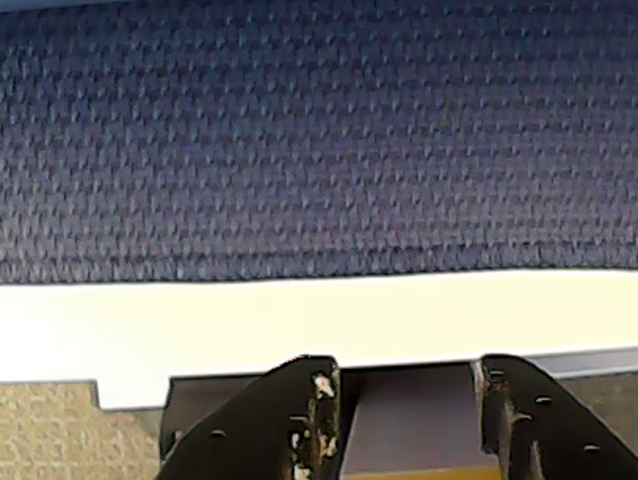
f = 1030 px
- camera depth of point (138, 181): 15 inches
- depth reading for point (630, 16): 14 inches
- point (373, 165) camera depth: 15 inches
- point (209, 272) depth estimate: 15 inches
- distance point (55, 201) to point (630, 16): 9 inches
- 3D dist point (373, 165) to point (159, 27): 4 inches
- distance camera to point (232, 124): 15 inches
